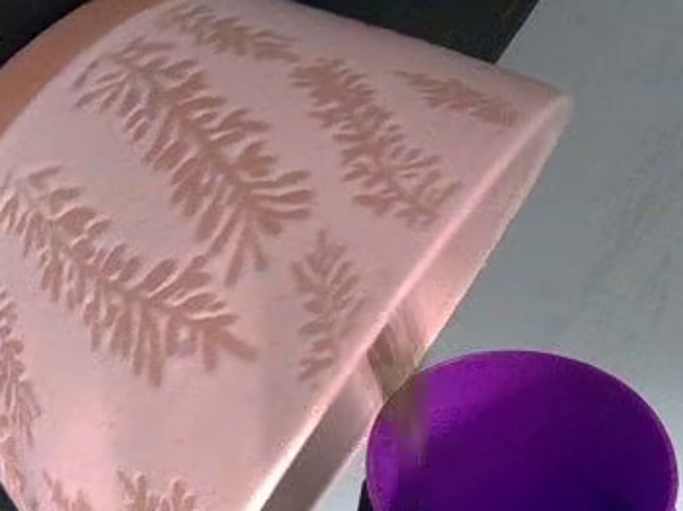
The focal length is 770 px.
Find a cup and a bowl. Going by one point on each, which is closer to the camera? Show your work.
Cup: at (520, 500), depth ≈ 16.3 cm
Bowl: at (207, 279), depth ≈ 10.2 cm
Compare the depths: 10.2 < 16.3
Answer: bowl
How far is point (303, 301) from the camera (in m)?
0.099
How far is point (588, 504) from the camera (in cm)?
15.9
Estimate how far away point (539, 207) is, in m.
0.754
